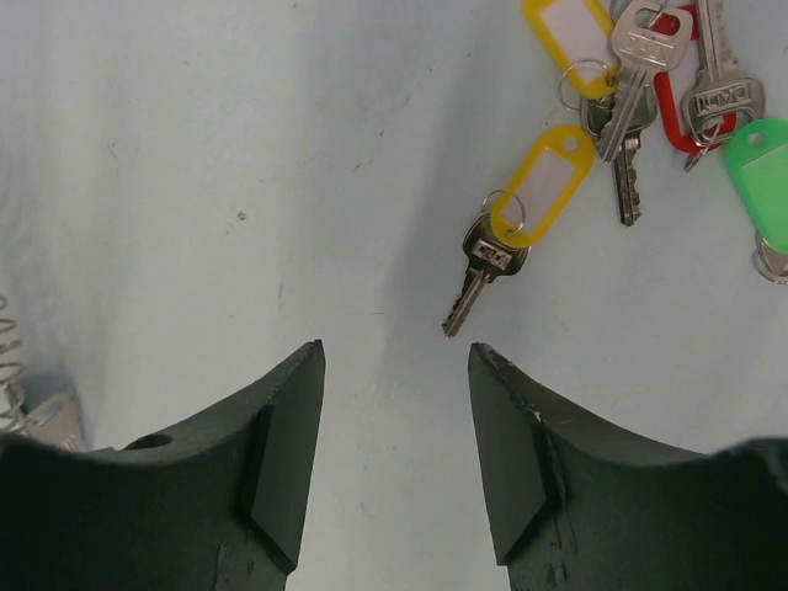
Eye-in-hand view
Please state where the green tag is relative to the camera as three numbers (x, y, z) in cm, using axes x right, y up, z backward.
[12.0, 4.7, -15.9]

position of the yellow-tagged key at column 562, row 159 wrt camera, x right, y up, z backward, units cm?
[6.0, 5.2, -17.8]

